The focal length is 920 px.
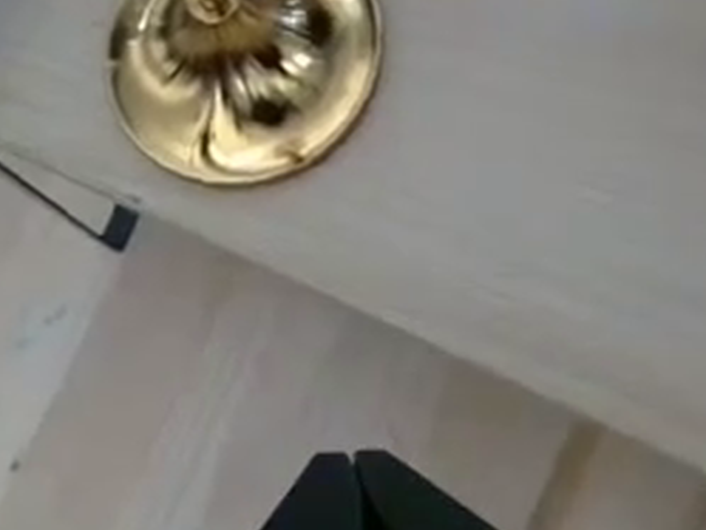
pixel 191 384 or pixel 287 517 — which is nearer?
pixel 287 517

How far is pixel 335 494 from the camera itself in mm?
91

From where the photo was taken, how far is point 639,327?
20.5 cm

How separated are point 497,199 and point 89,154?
98 mm

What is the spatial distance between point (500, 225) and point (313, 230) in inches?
1.66

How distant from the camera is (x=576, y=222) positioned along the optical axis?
0.21 m

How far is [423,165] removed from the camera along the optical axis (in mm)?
215

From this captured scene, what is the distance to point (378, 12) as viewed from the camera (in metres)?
0.22

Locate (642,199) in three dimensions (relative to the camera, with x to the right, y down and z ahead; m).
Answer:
(0.063, -0.014, 0.210)

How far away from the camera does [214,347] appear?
1.189 ft

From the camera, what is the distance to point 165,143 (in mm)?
218

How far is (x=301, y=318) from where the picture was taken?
361 millimetres

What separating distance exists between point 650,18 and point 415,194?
0.07 metres

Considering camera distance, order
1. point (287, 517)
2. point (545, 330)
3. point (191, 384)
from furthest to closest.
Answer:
point (191, 384), point (545, 330), point (287, 517)

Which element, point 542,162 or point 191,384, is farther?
point 191,384

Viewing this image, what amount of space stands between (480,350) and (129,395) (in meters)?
0.20

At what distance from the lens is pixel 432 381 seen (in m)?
0.35

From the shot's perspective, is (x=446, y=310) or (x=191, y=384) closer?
(x=446, y=310)

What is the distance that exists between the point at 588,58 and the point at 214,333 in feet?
0.65

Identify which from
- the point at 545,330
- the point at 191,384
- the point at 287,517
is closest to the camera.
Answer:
the point at 287,517

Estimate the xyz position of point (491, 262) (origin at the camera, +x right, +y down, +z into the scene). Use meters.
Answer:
(0.030, 0.000, 0.210)

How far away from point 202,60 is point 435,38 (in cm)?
5.4

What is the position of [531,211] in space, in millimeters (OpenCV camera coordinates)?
(39, -12, 211)
